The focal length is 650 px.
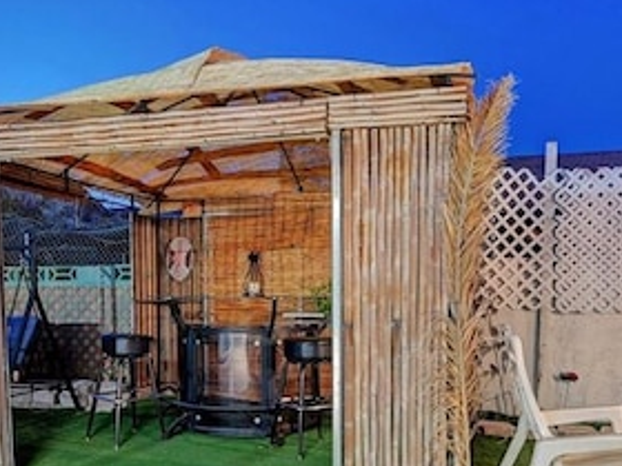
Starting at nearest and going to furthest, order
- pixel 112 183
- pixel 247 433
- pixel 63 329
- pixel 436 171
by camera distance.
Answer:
pixel 436 171, pixel 247 433, pixel 112 183, pixel 63 329

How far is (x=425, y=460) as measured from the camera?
3.08 metres

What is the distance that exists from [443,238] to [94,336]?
5.37m

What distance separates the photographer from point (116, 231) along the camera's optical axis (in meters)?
8.13

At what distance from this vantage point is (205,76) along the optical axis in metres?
3.60

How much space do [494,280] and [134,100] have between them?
3695 millimetres

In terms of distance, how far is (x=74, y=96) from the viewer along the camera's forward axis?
3.71 metres

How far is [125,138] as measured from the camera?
3624 millimetres

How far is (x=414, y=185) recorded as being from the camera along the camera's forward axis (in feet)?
10.4

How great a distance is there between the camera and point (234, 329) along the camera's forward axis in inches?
199

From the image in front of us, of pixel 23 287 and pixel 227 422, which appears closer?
pixel 227 422

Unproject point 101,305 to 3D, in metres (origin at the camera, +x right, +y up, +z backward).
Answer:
(-2.55, -0.88, -7.67)

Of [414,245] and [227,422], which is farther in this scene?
[227,422]

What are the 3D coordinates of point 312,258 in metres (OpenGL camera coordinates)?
(-0.01, -0.28, -6.61)

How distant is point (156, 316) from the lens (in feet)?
22.7

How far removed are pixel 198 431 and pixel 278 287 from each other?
193cm

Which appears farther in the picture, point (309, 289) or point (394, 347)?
point (309, 289)

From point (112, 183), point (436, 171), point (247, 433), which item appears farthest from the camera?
point (112, 183)

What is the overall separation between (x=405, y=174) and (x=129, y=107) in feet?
5.35

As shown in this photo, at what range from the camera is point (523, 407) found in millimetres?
3157

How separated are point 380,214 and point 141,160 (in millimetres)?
2801

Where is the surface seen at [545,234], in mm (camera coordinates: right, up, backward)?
(2016, -34, -5824)

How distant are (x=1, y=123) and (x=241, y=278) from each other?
3.34 metres
